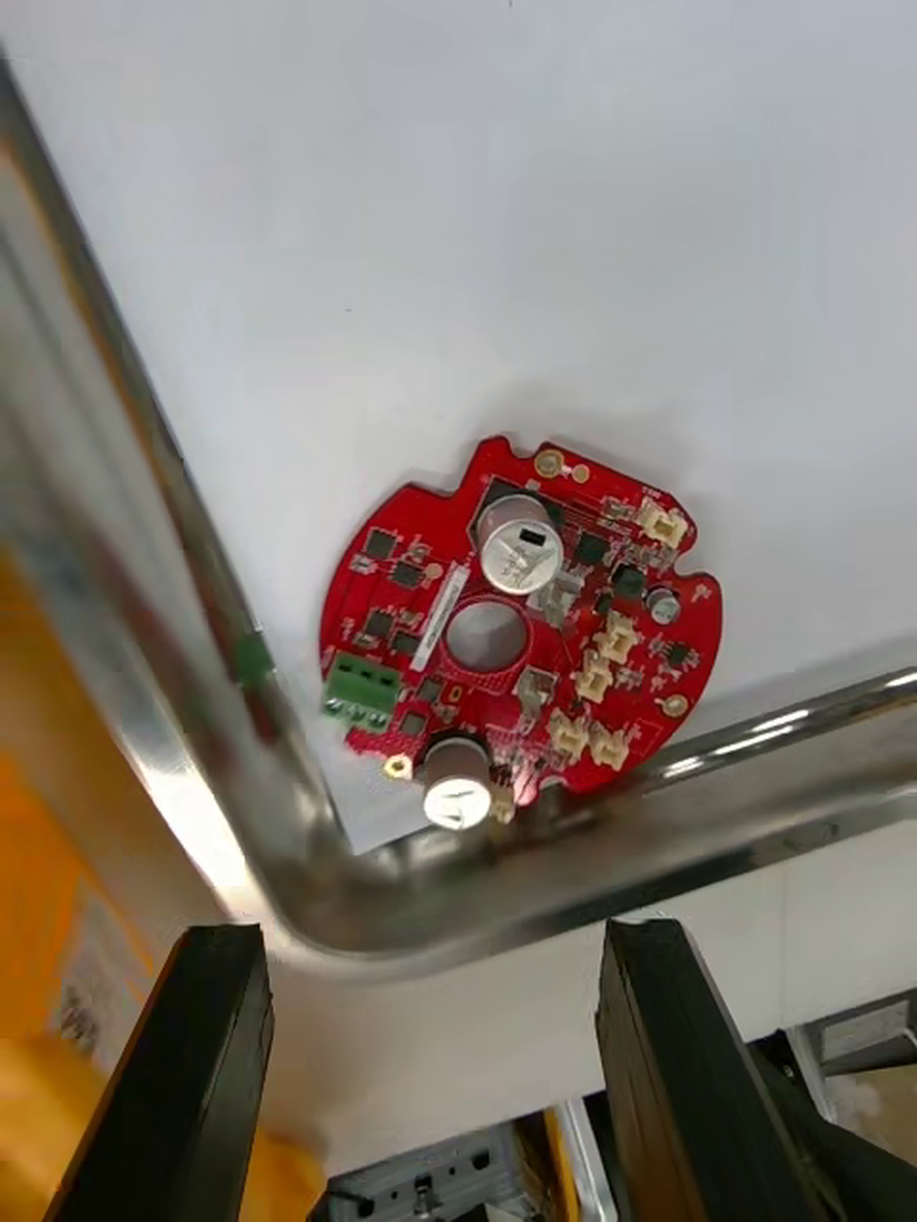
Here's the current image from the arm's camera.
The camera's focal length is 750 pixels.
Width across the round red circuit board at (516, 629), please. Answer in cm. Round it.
Just about 9 centimetres.

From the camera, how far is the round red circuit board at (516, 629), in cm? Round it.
Roughly 17 centimetres from the viewpoint.

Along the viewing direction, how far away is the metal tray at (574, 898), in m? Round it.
I'd say 0.19 metres.

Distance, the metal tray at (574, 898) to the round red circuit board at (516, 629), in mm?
Close to 72 millimetres.

